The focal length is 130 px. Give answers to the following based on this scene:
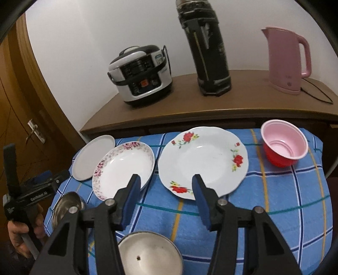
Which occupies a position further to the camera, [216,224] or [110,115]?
[110,115]

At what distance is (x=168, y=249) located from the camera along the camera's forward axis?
158mm

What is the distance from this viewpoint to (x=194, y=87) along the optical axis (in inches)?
17.83

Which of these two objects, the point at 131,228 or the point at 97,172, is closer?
the point at 131,228

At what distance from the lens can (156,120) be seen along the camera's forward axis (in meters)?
0.38

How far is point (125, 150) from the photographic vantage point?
35.3cm

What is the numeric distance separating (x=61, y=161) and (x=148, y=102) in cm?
62.7

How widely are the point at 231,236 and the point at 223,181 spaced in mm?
179

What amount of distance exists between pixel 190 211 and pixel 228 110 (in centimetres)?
24.8

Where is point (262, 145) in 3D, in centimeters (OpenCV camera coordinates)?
(22.2, 0.2, 23.5)

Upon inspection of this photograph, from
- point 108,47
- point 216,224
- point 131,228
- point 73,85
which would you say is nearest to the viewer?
point 216,224

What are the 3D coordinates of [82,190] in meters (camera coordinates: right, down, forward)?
(-0.245, 0.134, 0.313)

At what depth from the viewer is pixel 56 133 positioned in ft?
1.53

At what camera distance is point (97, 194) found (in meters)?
0.25

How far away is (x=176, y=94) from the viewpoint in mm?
440

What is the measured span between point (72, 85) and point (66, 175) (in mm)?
524

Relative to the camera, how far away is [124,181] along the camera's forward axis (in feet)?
0.95
